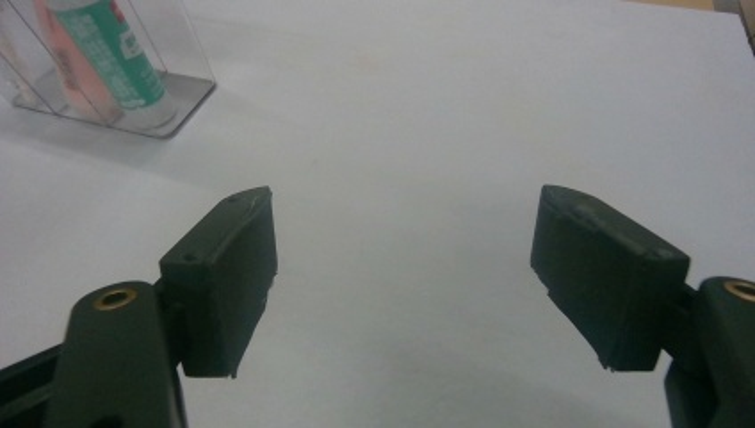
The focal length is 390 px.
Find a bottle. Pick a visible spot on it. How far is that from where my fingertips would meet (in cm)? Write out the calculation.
Where the fingertips would meet: pixel (407, 236), depth ~ 11.2 cm
Bottle: pixel (93, 20), depth ~ 17.2 cm
Forward = object depth - fingertip depth = 17.2 - 11.2 = 6.0 cm
Right of the fingertips ~ -13.6 cm
Down from the fingertips ~ -9.3 cm
Straight-line distance = sqrt(forward**2 + right**2 + down**2) = sqrt(6.0**2 + (-13.6)**2 + (-9.3)**2) = 17.5 cm
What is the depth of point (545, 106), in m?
0.24
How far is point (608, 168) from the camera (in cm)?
21.0
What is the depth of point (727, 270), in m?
0.17
